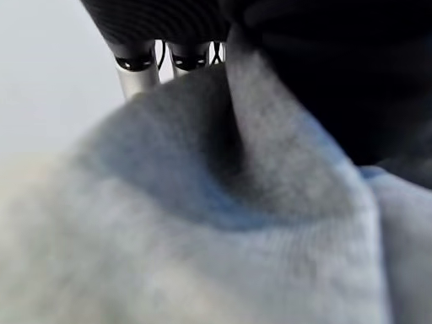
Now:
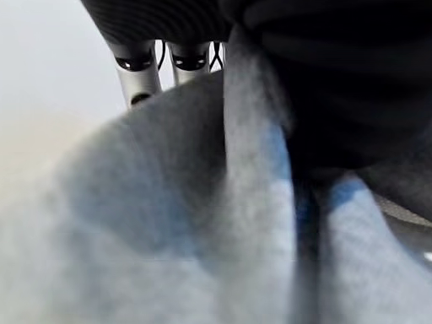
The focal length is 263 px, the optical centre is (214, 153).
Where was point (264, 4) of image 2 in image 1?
on the gripper
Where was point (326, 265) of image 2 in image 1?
moved
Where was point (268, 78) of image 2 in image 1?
moved
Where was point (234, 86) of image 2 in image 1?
moved
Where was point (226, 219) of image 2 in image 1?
moved
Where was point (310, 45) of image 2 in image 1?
on the gripper
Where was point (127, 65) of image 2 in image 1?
on the gripper
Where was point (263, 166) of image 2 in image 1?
moved
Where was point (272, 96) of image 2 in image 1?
moved
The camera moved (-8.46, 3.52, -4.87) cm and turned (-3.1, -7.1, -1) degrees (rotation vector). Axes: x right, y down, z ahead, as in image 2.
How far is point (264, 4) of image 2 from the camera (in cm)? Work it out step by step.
Match in image 1: it moves with the camera, so can't triangulate
Depth by eye ≈ 6.1 cm
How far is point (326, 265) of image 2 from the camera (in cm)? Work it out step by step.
Match in image 1: it moved, so can't triangulate
Depth by eye ≈ 6.3 cm
